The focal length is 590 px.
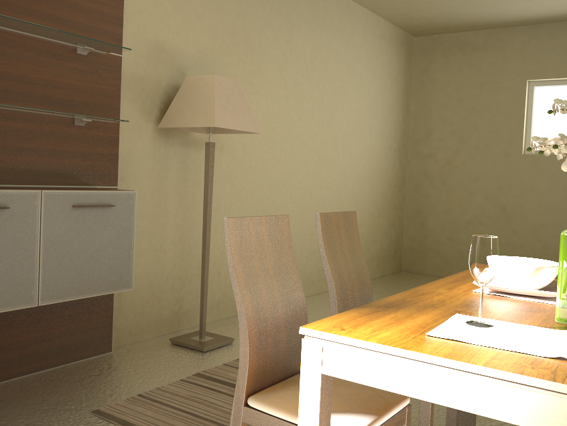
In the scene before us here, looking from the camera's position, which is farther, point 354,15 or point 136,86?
point 354,15

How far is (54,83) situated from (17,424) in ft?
5.80

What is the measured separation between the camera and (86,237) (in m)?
3.08

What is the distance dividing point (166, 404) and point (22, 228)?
1105mm

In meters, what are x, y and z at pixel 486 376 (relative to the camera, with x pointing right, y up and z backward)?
(0.41, -0.33, -1.23)

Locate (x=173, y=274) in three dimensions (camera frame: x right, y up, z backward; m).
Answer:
(-0.78, -0.44, -4.21)

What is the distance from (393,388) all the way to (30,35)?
2.69m

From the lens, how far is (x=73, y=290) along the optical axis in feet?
9.97

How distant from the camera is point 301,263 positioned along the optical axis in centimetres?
565

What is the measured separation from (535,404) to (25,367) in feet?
9.30

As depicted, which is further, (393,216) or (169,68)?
(393,216)

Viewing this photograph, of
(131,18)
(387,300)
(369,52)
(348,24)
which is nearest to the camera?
(387,300)

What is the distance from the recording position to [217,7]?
4.38 m

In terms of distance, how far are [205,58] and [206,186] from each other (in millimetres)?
1020

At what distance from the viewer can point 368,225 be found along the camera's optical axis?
6.83m

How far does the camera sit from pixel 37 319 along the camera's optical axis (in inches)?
128

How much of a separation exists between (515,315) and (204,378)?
6.76 feet

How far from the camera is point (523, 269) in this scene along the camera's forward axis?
1.98 metres

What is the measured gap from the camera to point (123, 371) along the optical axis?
3.38 meters

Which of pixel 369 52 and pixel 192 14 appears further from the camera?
pixel 369 52

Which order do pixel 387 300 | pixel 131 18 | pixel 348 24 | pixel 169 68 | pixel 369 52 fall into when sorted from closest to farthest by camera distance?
pixel 387 300 → pixel 131 18 → pixel 169 68 → pixel 348 24 → pixel 369 52

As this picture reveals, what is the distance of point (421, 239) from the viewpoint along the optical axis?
759 centimetres

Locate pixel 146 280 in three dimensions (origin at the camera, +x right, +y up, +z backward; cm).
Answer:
(-92, -46, -399)
